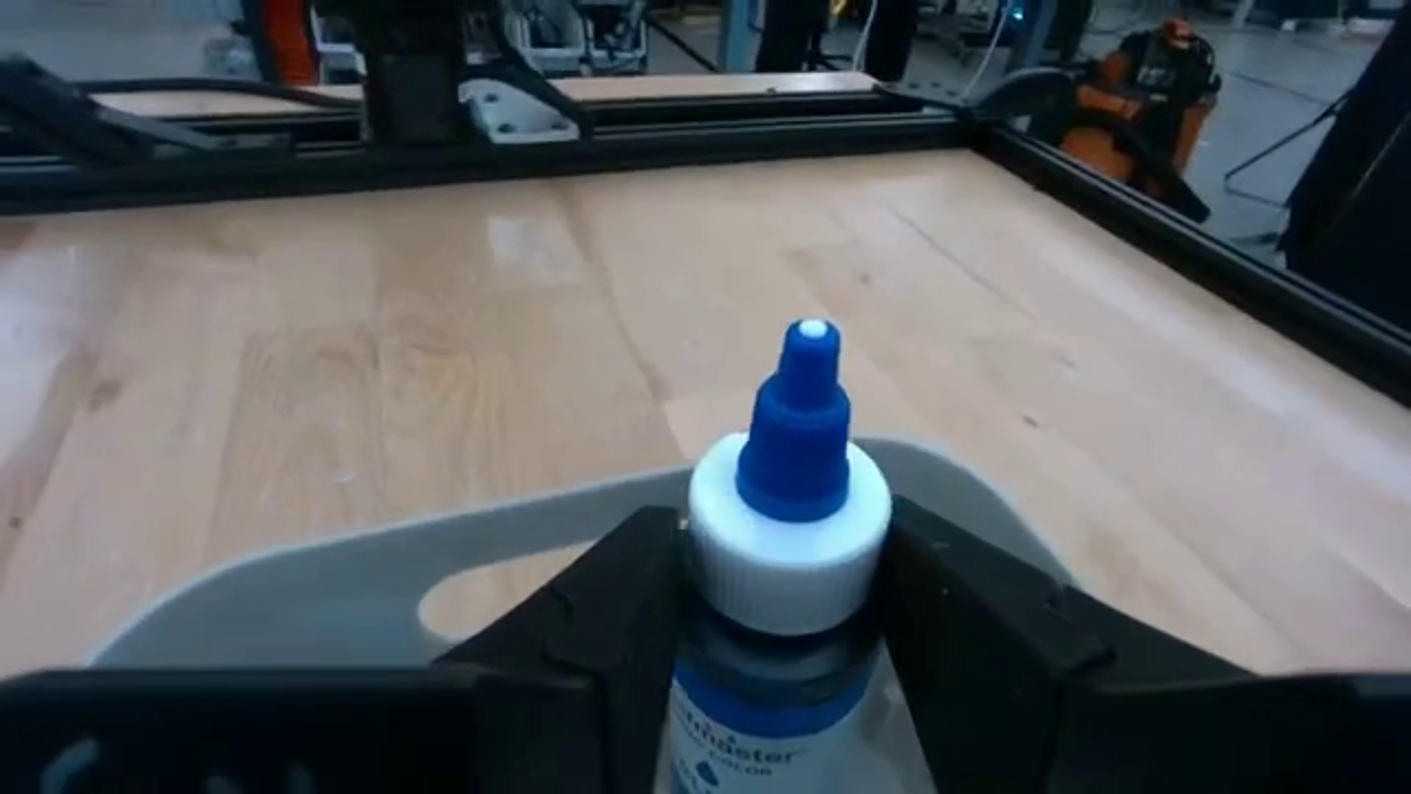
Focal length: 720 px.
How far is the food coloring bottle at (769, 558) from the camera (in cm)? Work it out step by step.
Actual span ≈ 2.4 cm
Edges: (690, 551), (873, 568)
Span in the image = √((873 - 690)² + (568 - 551)²) = 184 px
Depth = focal length · actual span / span in the image = 720 · 2.4 / 184 = 9.4 cm
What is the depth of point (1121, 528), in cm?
23.2
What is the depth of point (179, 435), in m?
0.230
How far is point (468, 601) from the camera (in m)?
0.194
